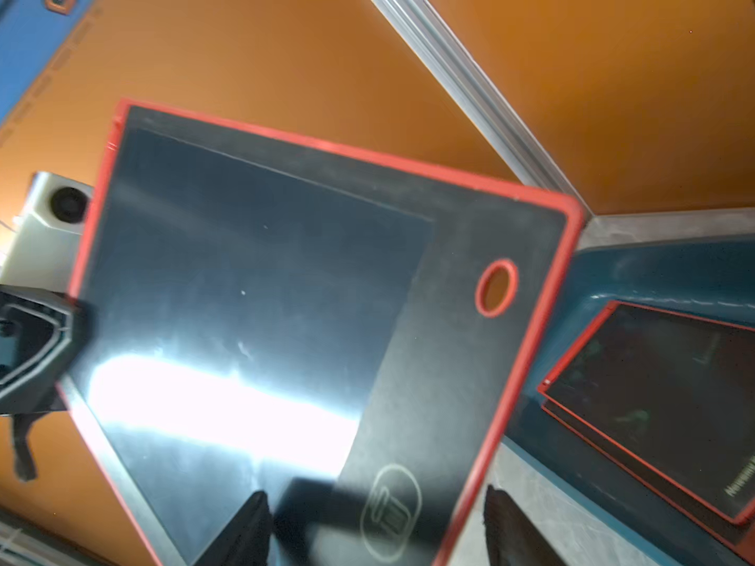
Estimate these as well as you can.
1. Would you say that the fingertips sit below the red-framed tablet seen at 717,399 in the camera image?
Yes.
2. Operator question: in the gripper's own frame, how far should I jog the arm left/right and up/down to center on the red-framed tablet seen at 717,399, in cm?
28.3 cm right, 10.9 cm down.
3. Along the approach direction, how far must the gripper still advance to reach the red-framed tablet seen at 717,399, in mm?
Approx. 174 mm.
